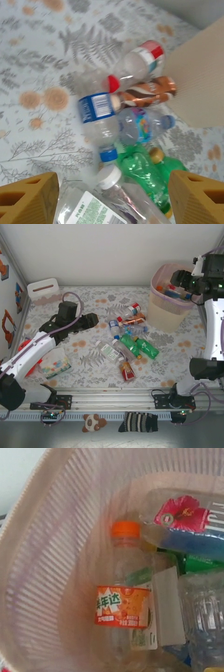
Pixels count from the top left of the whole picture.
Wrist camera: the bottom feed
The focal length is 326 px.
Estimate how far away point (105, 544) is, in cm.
35.2
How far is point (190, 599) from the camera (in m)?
0.350
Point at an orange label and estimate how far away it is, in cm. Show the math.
Position in the image: (125, 597)
Opposite edges: (97, 604), (150, 608)
Span in pixels = √((150 − 97)² + (608 − 604)²) = 53 px
True span ≈ 5.6 cm
Depth = focal length × true span ÷ span in pixels = 326 × 5.6 ÷ 53 = 34.4 cm
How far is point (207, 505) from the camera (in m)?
0.326
